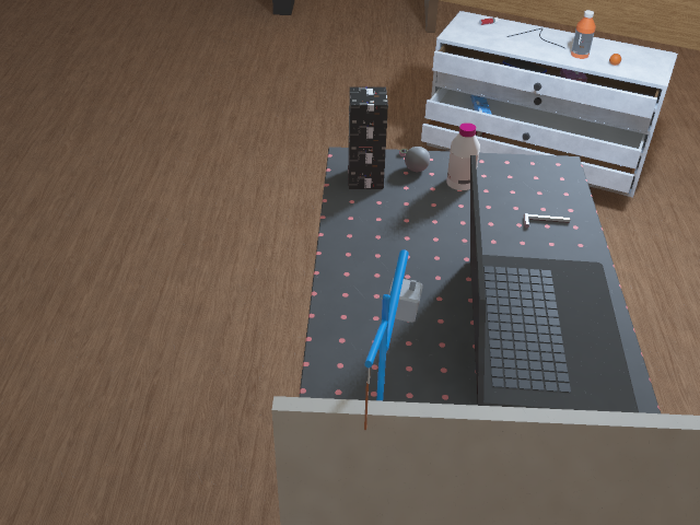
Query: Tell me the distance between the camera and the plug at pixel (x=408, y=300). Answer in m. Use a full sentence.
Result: Measured from the camera, the plug at pixel (x=408, y=300) is 1.08 meters away.
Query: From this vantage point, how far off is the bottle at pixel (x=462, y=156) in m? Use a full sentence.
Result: Along the camera's viewing axis, the bottle at pixel (x=462, y=156) is 1.47 meters out.
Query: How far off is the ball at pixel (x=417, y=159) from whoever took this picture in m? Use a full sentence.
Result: Looking through the camera, the ball at pixel (x=417, y=159) is about 1.52 meters away.
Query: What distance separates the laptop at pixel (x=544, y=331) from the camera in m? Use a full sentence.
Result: In camera coordinates, the laptop at pixel (x=544, y=331) has a depth of 1.21 meters.
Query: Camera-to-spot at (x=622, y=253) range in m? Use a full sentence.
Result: From the viewpoint of this photo, the spot at (x=622, y=253) is 2.65 meters away.
